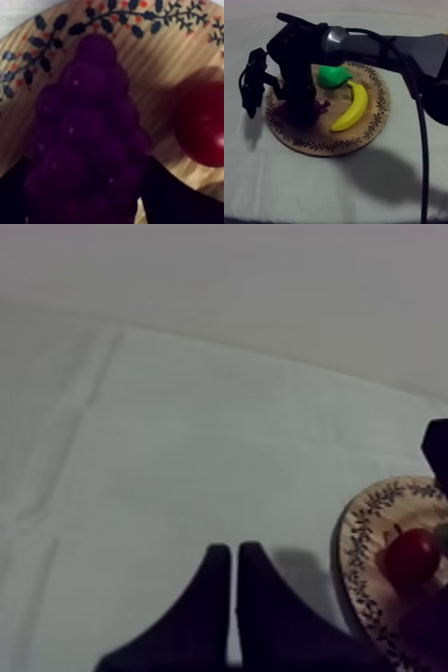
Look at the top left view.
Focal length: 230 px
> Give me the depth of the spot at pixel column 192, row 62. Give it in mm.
It's about 123 mm away.
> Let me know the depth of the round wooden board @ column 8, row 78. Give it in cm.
I'd say 10.8 cm.
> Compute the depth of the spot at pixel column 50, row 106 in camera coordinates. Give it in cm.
9.4 cm from the camera.
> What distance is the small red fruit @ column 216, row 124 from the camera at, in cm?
It's about 10.2 cm away.
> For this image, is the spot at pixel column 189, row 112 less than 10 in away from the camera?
Yes
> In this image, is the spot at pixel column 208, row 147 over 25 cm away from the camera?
No
